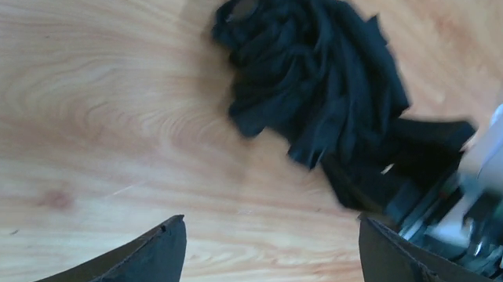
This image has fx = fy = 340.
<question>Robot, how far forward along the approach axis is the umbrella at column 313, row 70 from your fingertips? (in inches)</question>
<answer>approximately 3.9 in</answer>
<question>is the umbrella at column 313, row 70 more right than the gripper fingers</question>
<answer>yes</answer>
